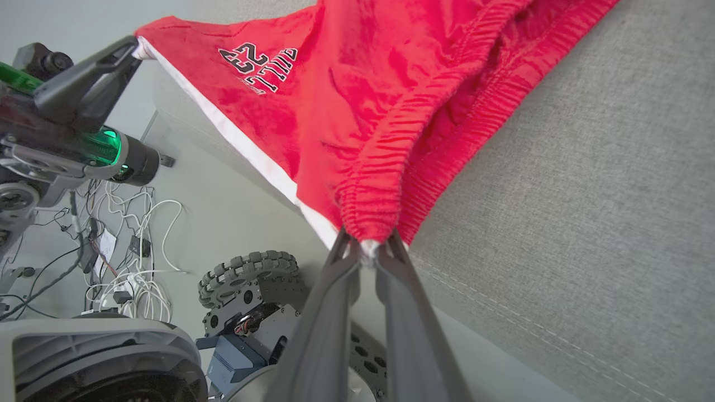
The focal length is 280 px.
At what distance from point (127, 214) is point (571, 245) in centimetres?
151.8

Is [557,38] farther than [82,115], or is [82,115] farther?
[82,115]

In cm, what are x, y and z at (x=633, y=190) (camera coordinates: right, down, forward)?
(11.9, -0.4, 11.4)

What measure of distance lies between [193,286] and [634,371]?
38.26 inches

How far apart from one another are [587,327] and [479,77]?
0.131 metres

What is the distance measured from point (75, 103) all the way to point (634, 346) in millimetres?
345

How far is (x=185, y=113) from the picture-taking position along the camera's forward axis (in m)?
0.395

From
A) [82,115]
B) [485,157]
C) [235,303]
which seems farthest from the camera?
[235,303]

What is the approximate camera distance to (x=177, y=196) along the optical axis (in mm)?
982

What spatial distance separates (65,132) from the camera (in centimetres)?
18.4

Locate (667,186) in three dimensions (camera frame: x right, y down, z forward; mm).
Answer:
(128, -6, 108)

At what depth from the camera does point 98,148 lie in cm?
19.9

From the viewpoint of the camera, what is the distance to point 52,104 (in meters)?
0.171

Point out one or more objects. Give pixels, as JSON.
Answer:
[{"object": "waistband", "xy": [385, 168]}]

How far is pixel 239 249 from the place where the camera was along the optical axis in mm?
751

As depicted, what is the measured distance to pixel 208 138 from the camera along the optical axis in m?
0.365

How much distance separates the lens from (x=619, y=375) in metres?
0.119

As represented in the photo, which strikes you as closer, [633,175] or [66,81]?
[633,175]
